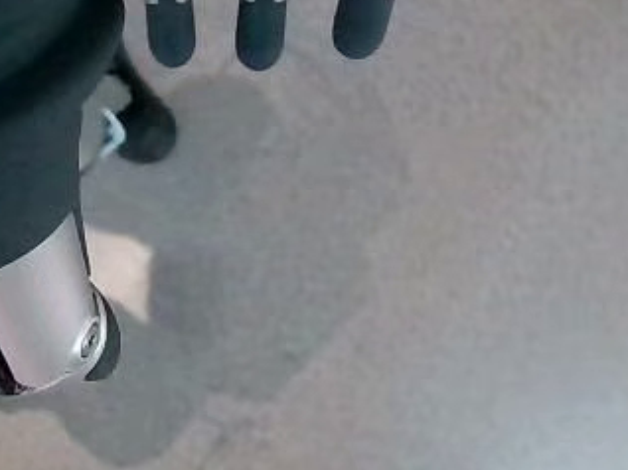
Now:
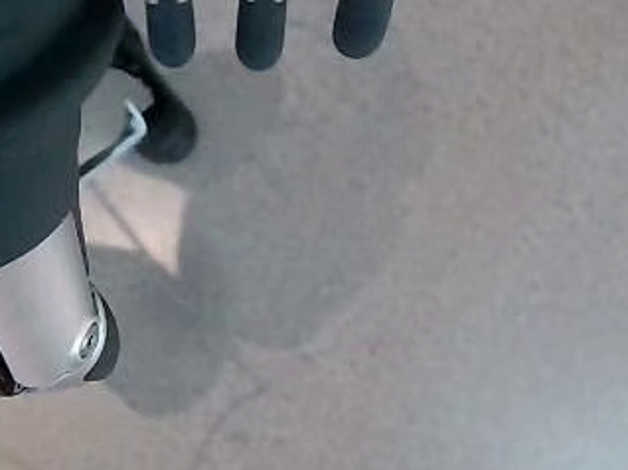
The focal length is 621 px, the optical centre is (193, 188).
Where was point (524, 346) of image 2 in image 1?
[509, 342]
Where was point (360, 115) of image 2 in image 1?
[342, 110]
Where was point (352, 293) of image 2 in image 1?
[336, 290]
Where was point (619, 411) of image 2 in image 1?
[605, 407]
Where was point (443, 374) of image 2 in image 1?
[429, 372]
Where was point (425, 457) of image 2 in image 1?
[413, 458]
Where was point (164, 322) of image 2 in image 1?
[146, 324]
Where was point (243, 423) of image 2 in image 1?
[228, 427]
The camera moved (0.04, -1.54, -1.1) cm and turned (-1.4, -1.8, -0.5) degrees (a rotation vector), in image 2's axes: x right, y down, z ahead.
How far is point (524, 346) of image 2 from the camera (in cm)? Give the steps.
Same point in image 1: (509, 342)
Lens distortion: small
With the camera's turn undone = (509, 342) rotated by (1.4, 1.8, 0.5) degrees = (531, 331)
Disparity in y = 331 − 346 = -15 px
Pixels from centre = 331 − 188 = 143 px
Depth = (focal length × move down − pixels from centre × move ahead) ÷ disparity = (621 × (-1.54) − 143 × (-1.1)) ÷ (-15) = (-956.34 − (-157.3)) ÷ (-15) = -799.04 ÷ (-15) = 53.3 cm
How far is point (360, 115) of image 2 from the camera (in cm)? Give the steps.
Same point in image 1: (342, 110)
Lens distortion: small
With the camera's turn undone = (342, 110) rotated by (1.4, 1.8, 0.5) degrees = (364, 95)
Disparity in y = 95 − 115 = -20 px
Pixels from centre = 95 − 188 = -93 px
Depth = (focal length × move down − pixels from centre × move ahead) ÷ disparity = (621 × (-1.54) − (-93) × (-1.1)) ÷ (-20) = (-956.34 − 102.3) ÷ (-20) = -1058.64 ÷ (-20) = 52.9 cm
